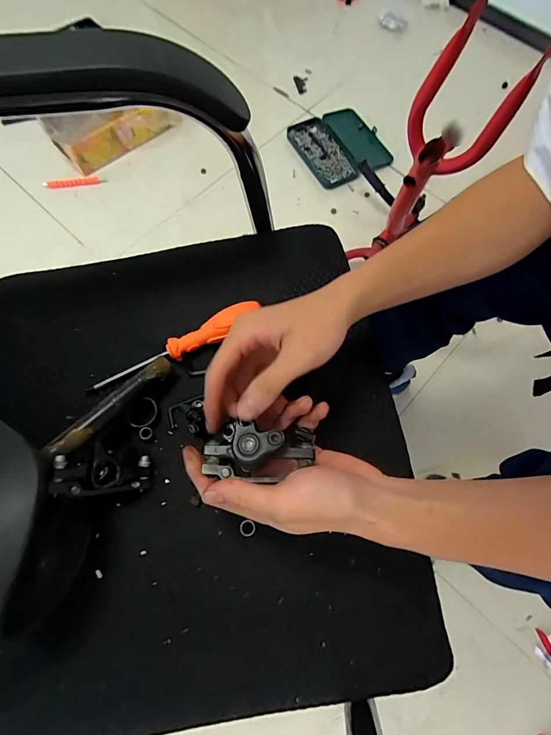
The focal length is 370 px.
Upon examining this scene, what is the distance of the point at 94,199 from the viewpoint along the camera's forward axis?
105.8cm

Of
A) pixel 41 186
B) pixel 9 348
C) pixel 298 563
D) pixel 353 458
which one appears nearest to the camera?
pixel 353 458

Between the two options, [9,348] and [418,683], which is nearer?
[418,683]

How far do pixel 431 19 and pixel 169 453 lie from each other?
176.0 cm

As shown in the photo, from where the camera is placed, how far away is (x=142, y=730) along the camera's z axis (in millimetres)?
300

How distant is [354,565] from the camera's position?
1.087 feet

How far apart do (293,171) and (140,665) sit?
114.0cm

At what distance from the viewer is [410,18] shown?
4.348 feet

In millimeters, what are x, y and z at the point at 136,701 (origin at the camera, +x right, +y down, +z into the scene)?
(-113, 271, 300)

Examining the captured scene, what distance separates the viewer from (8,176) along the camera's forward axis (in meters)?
1.029

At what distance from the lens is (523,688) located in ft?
2.248

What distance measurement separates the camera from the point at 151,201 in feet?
3.470

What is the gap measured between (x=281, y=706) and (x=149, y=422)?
269mm

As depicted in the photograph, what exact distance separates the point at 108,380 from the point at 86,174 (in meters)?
0.942

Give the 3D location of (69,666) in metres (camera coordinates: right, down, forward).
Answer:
(-0.168, 0.245, 0.303)

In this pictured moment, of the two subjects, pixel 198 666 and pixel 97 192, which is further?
pixel 97 192

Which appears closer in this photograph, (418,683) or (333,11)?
(418,683)

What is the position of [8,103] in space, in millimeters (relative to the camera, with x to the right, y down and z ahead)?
(-192, -190, 265)

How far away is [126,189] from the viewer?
104.1 cm

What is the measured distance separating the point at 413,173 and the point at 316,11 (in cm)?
137.3

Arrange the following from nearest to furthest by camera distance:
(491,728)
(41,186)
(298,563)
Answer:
(298,563) < (491,728) < (41,186)

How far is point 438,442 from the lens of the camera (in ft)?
2.687

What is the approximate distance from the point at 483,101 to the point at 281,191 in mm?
816
